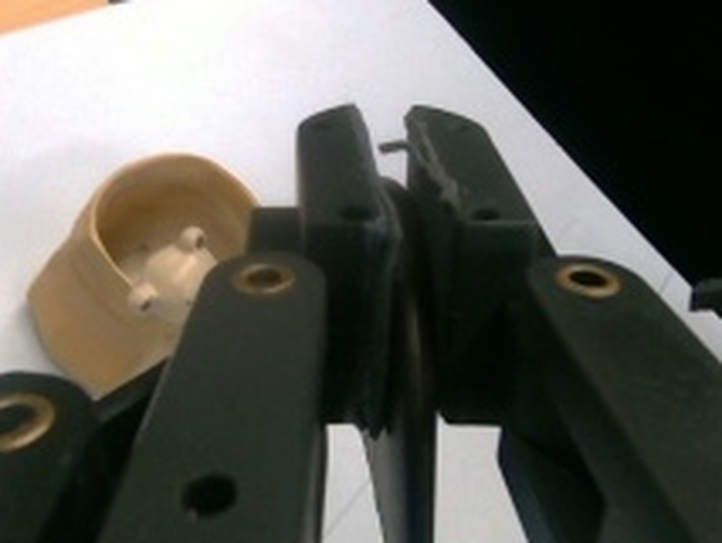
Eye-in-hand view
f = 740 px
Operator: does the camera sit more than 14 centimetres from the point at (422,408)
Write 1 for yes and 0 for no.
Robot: 0
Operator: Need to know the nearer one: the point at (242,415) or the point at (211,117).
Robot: the point at (242,415)
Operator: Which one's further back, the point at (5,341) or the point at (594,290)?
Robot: the point at (5,341)
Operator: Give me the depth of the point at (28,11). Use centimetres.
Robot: about 41.8 centimetres
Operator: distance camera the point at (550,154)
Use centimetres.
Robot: about 61.7 centimetres
